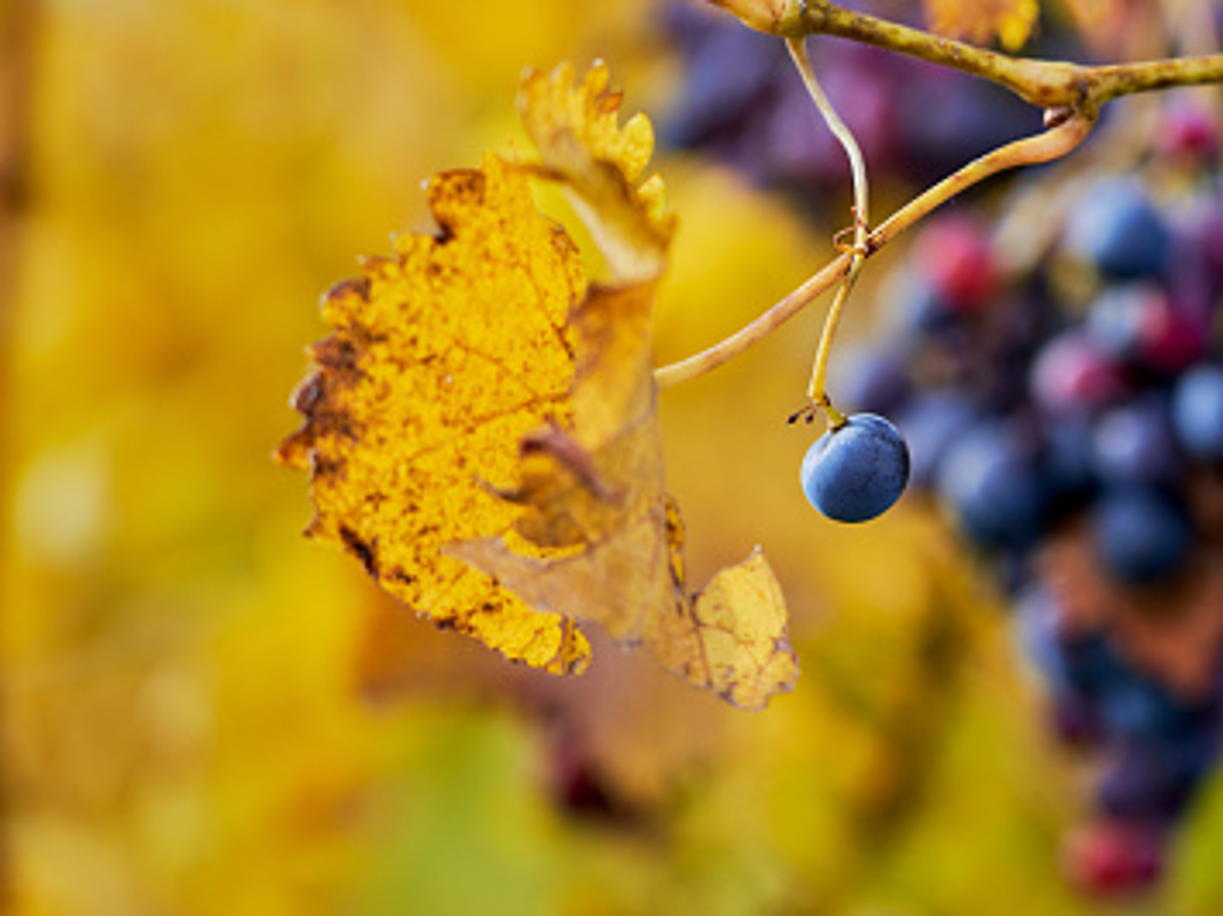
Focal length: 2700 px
- the grape cluster at column 1111, row 470 depth: 423 millimetres
